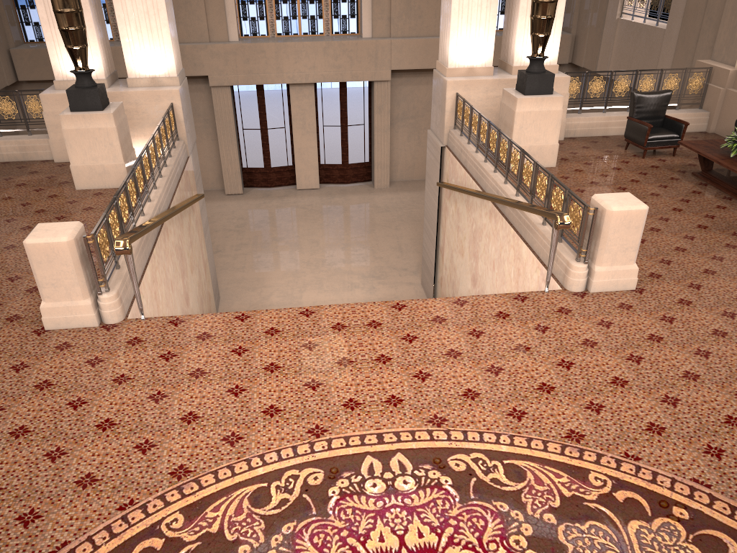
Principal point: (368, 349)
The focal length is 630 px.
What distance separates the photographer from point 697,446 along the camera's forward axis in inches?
163

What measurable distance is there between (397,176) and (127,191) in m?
12.3

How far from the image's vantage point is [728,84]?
33.3 feet

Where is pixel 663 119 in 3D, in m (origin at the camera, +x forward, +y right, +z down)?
(9.58, 4.46, -3.48)

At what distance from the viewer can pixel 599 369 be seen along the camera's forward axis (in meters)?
4.88

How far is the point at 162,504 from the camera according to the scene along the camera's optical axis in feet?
12.3

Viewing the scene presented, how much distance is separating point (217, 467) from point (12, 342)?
2498 mm

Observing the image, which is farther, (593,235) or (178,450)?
(593,235)

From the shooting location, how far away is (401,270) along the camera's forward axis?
42.9 ft

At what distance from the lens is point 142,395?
4.64 metres

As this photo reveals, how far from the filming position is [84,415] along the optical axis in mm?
4461

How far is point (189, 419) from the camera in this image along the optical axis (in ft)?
14.5

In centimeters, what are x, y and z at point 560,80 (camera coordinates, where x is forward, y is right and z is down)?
(976, 295, -414)

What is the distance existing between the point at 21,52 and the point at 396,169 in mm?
9419

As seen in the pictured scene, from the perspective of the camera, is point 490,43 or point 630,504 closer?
point 630,504

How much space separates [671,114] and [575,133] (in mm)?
1626

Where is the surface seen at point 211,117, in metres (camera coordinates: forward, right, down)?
(16.29, -4.02, -5.97)

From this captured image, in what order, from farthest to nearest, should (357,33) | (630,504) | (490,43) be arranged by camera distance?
(357,33), (490,43), (630,504)

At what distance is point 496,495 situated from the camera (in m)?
3.80

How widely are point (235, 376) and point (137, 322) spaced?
1.28m

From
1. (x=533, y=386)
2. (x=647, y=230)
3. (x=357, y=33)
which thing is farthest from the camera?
(x=357, y=33)

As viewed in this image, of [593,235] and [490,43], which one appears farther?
[490,43]

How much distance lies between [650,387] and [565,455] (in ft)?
3.54
